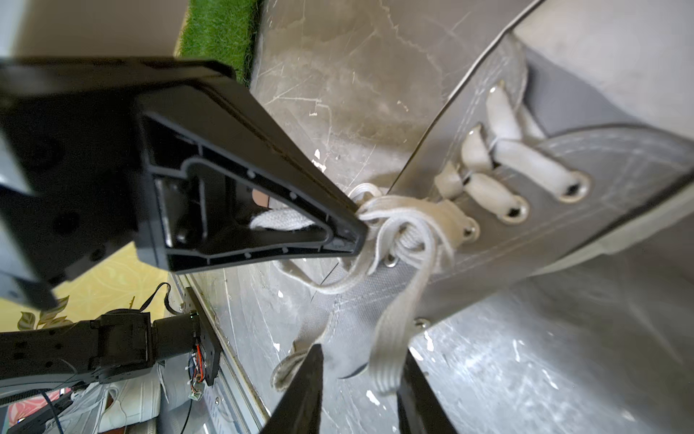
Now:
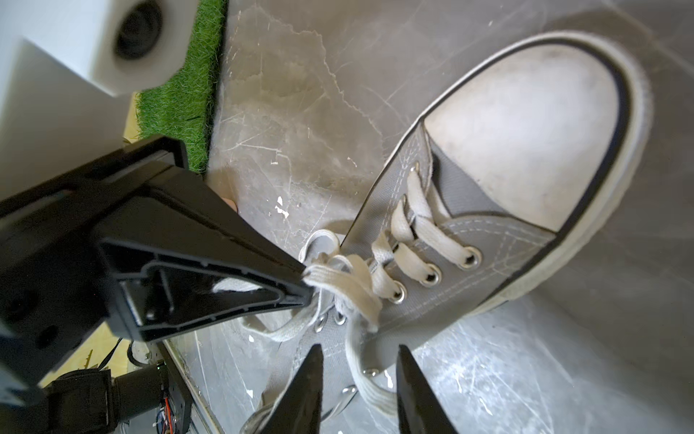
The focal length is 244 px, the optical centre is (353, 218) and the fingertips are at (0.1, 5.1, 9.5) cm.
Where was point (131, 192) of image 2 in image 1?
[181, 80]
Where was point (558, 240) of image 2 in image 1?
out of view
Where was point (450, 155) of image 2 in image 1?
[557, 59]
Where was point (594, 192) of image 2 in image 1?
out of view
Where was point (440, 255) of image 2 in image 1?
[533, 183]
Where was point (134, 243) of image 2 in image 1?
[178, 125]
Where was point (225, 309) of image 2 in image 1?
[262, 245]
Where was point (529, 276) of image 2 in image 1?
[650, 217]
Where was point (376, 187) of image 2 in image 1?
[435, 124]
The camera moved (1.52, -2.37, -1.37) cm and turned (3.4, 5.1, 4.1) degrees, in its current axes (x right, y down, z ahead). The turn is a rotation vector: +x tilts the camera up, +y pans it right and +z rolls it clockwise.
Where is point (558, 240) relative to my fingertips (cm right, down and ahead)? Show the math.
In image 1: out of view, so can't triangulate
Estimated depth ≈ 8.8 cm
Right of the camera = (x − centre x) × depth ÷ focal length = (558 − 353) × 8.8 ÷ 244 = 7.4 cm
Down from the camera = (y − centre y) × depth ÷ focal length = (240 − 218) × 8.8 ÷ 244 = 0.8 cm
Offset = (right, down, depth) − fingertips = (7.4, 0.8, 8.8) − (0.1, 5.1, 9.5) = (7.3, -4.3, -0.7) cm
Between the fingers? no
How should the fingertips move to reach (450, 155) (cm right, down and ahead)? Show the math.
In image 1: (557, 59)
Lens distortion: small
Corrected for the turn = (557, 59) rotated by (-3.4, -5.1, -4.1) degrees = (506, 76)
Disparity in y = 76 − 155 = -79 px
Pixels from centre = 76 − 218 = -142 px
Depth = (focal length × move down − pixels from centre × move ahead) ÷ disparity = (244 × (-2.37) − (-142) × (-1.37)) ÷ (-79) = (-578.28 − 194.54) ÷ (-79) = -772.82 ÷ (-79) = 9.8 cm
Right of the camera ≈ 3.9 cm
Down from the camera ≈ -2.3 cm
Offset = (right, down, depth) − fingertips = (3.9, -2.3, 9.8) − (0.1, 5.1, 9.5) = (3.8, -7.4, 0.3) cm
Between the fingers? no
